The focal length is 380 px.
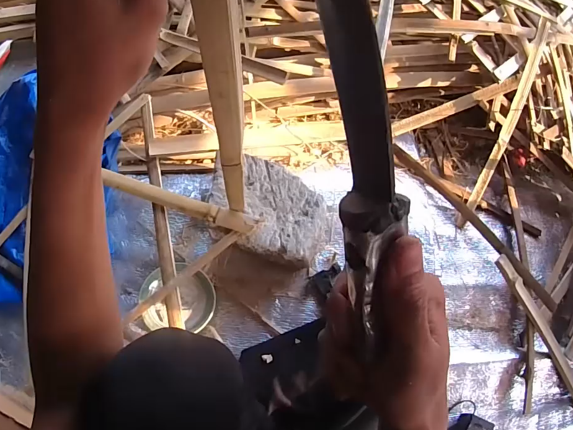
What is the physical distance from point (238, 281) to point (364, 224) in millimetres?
512

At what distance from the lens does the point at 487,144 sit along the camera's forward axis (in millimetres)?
842

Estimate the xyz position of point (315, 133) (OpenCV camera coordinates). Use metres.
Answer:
(0.065, -0.171, 0.802)

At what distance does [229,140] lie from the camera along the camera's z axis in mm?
380

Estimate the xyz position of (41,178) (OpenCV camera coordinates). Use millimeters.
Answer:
(-128, -18, 170)

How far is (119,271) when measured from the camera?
2.127ft

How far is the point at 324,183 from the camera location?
2.462 ft

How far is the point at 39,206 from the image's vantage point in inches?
6.95

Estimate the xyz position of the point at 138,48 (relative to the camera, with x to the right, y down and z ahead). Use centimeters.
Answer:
(-6.6, -7.8, 15.5)

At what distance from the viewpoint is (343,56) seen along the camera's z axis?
0.532 ft

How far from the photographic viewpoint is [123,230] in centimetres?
68.3

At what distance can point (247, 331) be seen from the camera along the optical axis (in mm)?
626

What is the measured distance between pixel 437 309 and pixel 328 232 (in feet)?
1.635

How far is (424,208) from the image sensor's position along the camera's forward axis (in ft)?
2.424
